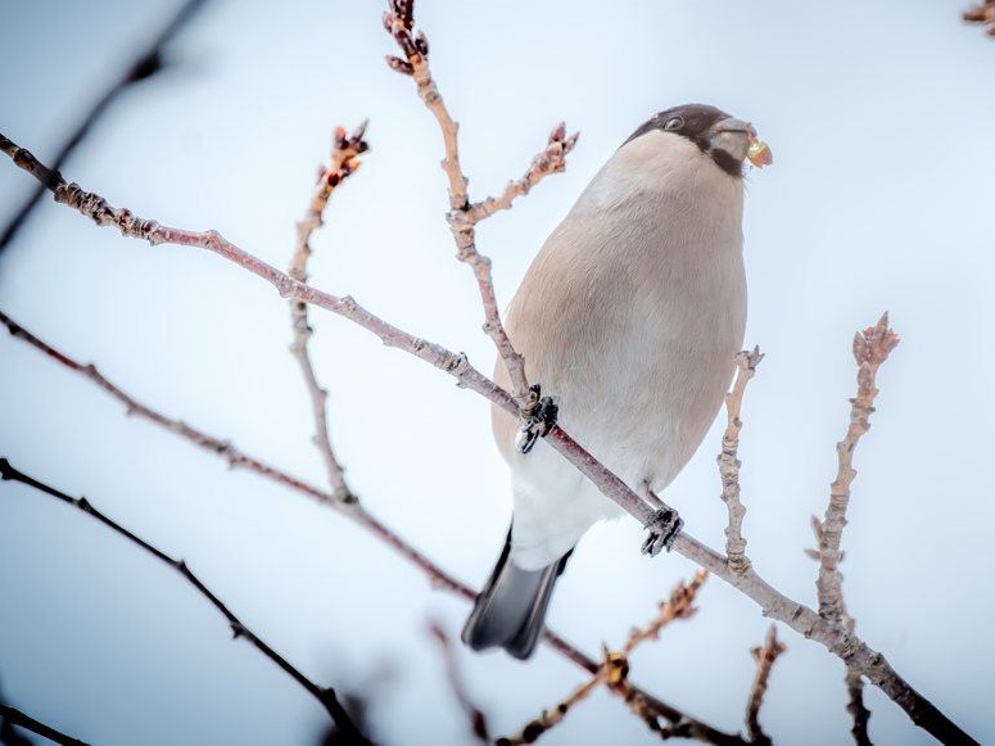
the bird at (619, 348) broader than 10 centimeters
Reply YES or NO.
NO.
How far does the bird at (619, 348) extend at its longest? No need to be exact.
Roughly 14 centimeters.
